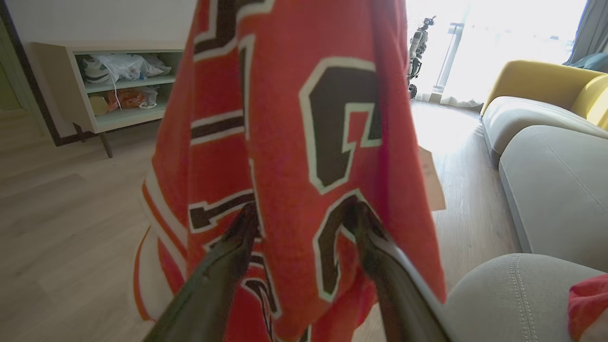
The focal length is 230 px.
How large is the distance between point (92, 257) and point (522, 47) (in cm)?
428.6

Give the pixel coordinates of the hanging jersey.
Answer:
[294,118]

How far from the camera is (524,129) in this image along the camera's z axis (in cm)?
132.9

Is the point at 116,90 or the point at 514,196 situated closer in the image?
the point at 514,196

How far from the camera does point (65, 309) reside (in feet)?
1.809

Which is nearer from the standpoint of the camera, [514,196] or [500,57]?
[514,196]

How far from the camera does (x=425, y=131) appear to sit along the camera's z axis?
214.6 cm

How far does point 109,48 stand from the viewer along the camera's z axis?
1111mm

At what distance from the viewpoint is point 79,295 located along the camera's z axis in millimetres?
588

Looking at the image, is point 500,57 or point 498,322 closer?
point 498,322

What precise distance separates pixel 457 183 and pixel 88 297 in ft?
5.265

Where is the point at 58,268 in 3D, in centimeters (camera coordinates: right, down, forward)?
(-70.0, 28.0, 64.8)

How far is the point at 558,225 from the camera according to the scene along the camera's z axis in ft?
2.157

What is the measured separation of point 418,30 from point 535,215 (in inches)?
106.54

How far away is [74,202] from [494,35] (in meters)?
4.269

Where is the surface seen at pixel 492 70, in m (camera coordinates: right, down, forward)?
(2.456, -1.297, 2.988)

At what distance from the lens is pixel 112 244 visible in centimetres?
74.5

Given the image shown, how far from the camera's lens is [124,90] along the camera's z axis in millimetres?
1342
